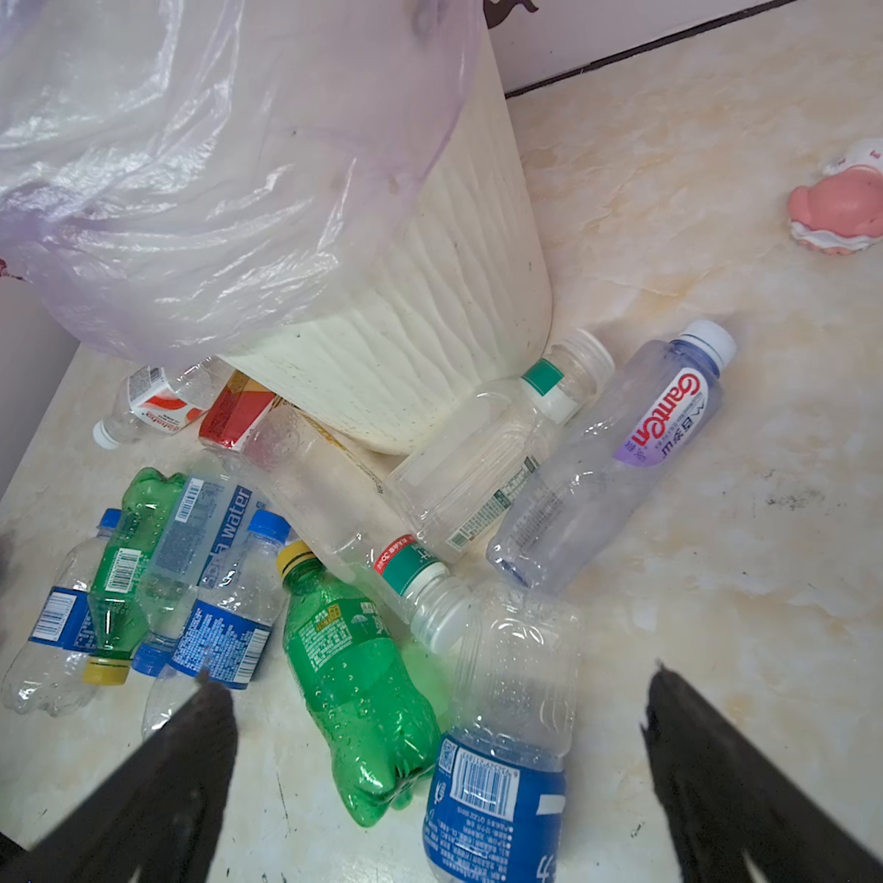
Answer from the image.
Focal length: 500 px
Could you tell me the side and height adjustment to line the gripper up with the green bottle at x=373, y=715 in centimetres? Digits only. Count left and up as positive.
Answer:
+4, -17
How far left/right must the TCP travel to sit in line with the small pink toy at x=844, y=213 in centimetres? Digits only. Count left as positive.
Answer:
-24
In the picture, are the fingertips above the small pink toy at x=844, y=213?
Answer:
no
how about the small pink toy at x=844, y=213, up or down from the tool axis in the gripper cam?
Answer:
up
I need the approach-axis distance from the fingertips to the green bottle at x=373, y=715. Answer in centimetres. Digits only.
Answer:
12
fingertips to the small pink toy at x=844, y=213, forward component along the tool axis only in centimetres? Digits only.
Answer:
26
